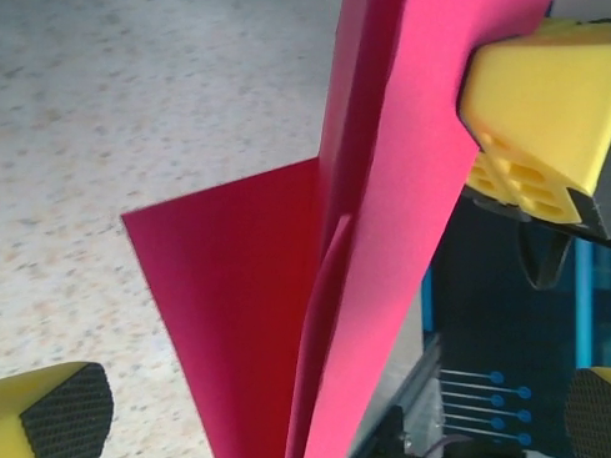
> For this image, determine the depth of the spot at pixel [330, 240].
Looks like 9.2 cm.
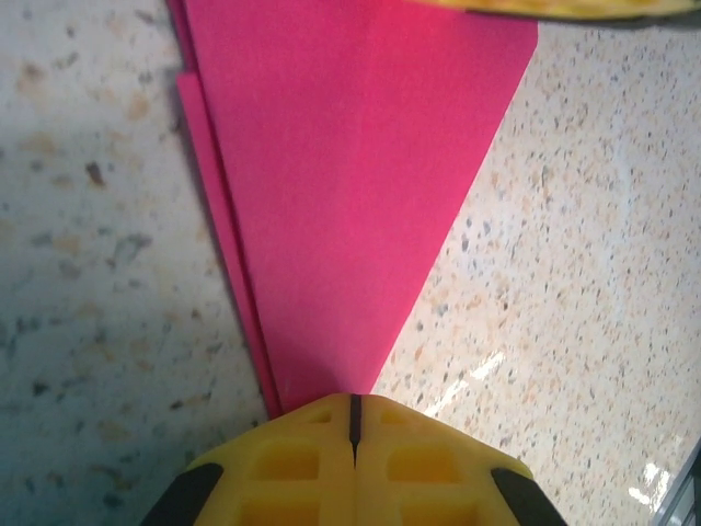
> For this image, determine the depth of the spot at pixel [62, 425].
Looks like 6.5 cm.
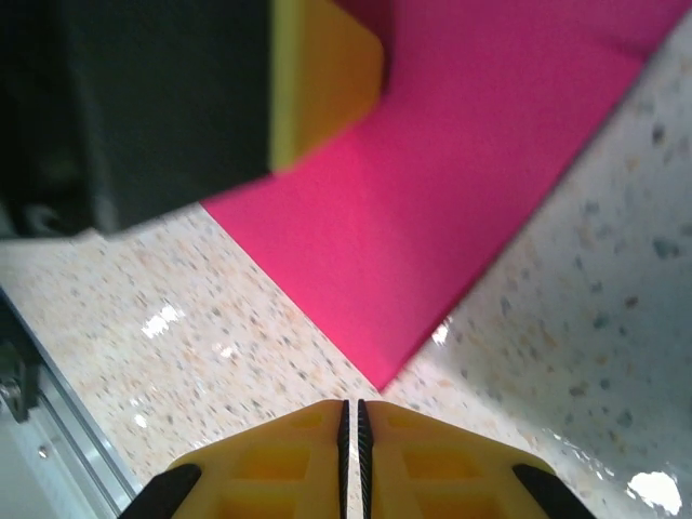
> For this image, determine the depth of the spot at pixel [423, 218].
Looks like 10.6 cm.
